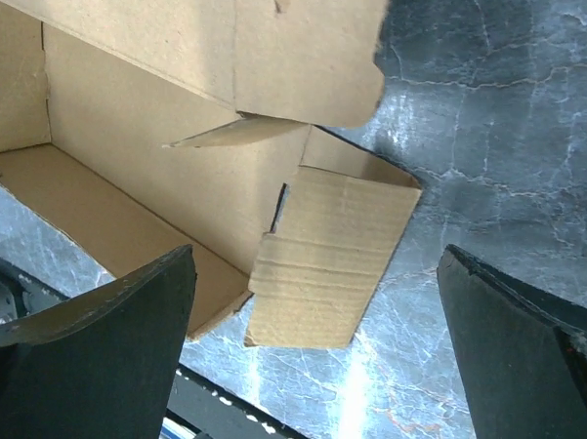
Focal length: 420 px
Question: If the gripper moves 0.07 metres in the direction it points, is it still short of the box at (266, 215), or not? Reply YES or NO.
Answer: NO

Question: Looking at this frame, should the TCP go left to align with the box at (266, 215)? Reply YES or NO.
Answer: YES

